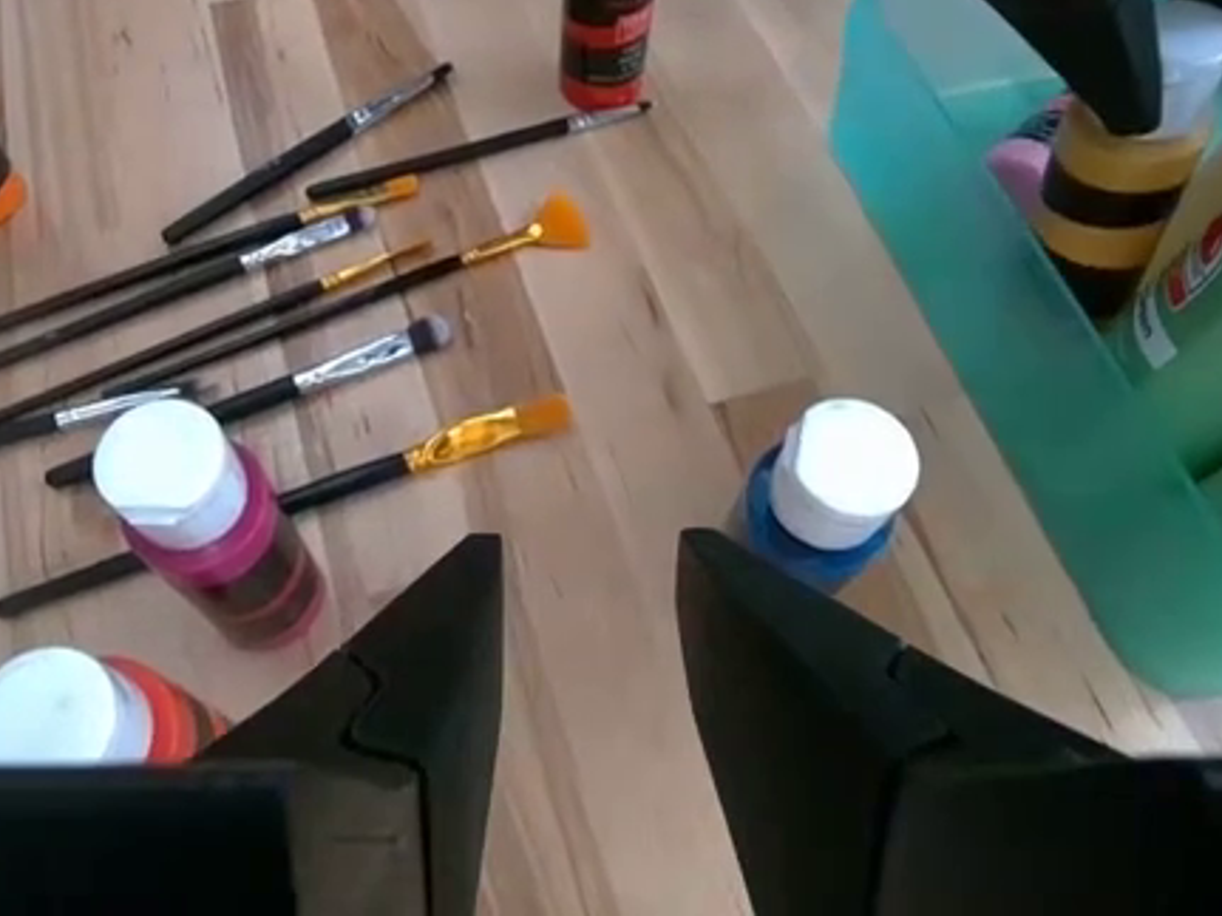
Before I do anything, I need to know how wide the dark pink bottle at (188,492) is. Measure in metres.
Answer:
Probably around 0.031 m.
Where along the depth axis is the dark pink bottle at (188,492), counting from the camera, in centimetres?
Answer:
It's about 18.5 cm away.
